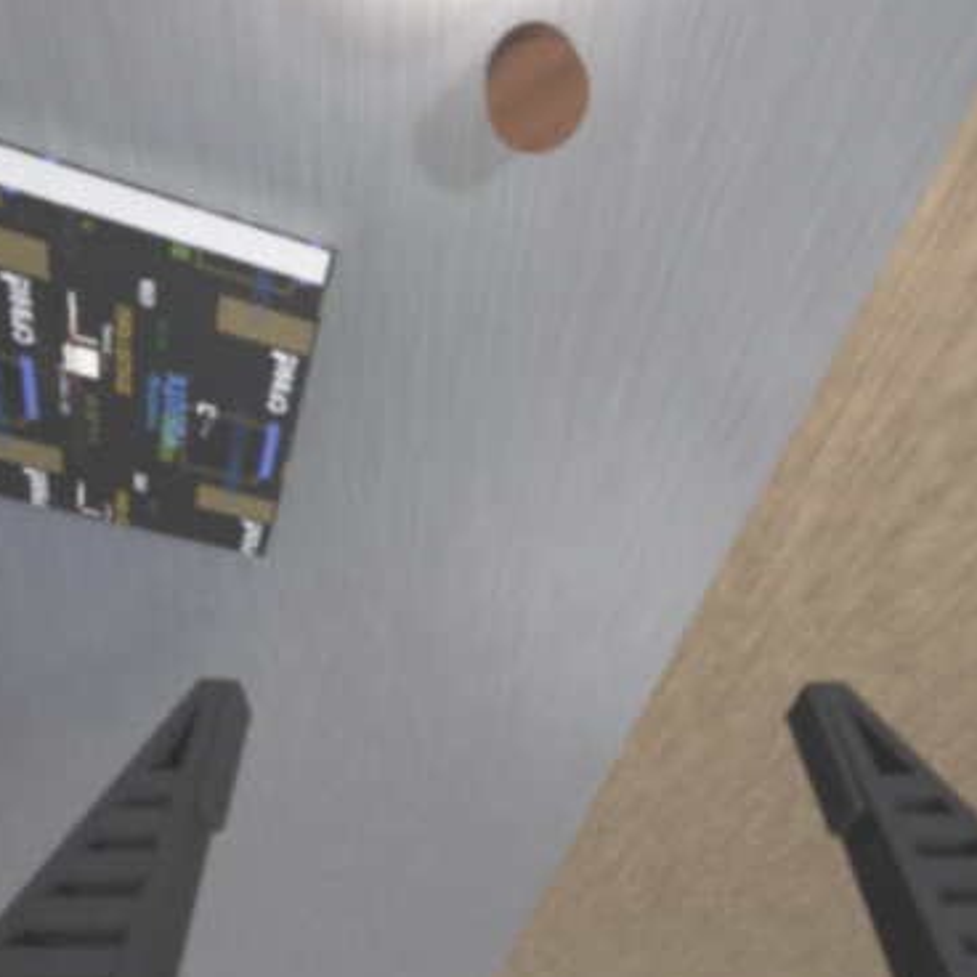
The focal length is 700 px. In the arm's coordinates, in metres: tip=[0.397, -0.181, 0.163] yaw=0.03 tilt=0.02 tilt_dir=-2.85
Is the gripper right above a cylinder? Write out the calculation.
Cylinder: pixel (534, 88)
Where the gripper would land: (493, 221)
Error right in the image ≈ 0.009 m
Error up in the image ≈ 0.048 m
Image right, in the arm's axes = (cos(yaw), sin(yaw)) = (cos(0.03), sin(0.03)) = (1.000, 0.030)
Image up, in the arm's axes = (-sin(yaw), cos(yaw)) = (-0.030, 1.000)
Move = error right * image right + error up * image up = 0.009 * (1.000, 0.030) + 0.048 * (-0.030, 1.000) = (0.008, 0.048) m
New position = tip + move = (0.397, -0.181) + (0.008, 0.048) = (0.405, -0.133) m
Length of the move = sqrt(0.008^2 + 0.048^2) = 0.049 m
Lined up (within 0.02 m)? 0.049 >= 0.02, so no
